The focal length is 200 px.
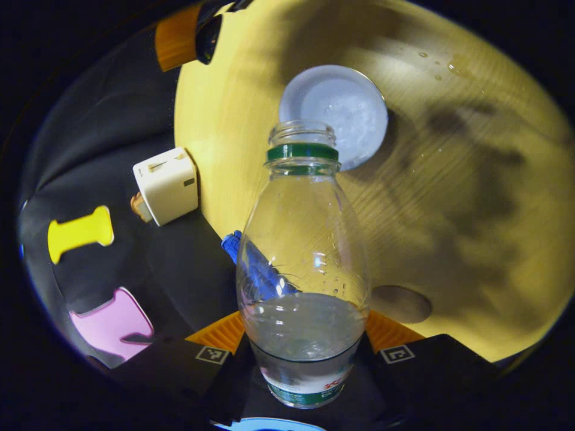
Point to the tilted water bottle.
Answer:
[303,251]

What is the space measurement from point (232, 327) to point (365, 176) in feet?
0.57

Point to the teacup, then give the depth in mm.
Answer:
[335,114], 122 mm

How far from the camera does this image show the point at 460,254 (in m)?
0.12

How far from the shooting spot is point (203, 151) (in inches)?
15.14

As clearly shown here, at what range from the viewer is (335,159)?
0.279 ft

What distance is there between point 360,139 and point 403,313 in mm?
251

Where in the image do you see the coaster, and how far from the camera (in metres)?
(400, 303), 0.194 metres

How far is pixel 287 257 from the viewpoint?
0.244 feet

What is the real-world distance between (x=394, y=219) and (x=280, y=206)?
0.444ft

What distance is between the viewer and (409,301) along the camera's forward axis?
18.3 cm

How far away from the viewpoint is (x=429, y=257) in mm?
147

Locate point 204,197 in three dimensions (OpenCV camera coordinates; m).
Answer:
(-0.232, -0.056, 0.498)

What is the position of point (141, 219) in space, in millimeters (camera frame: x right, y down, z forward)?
(-432, 11, 445)

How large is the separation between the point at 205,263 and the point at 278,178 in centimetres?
44.2

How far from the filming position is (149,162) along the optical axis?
0.37 m

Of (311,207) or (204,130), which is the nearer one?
(311,207)

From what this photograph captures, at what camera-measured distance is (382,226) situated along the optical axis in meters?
0.18

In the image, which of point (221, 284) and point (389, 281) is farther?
point (221, 284)
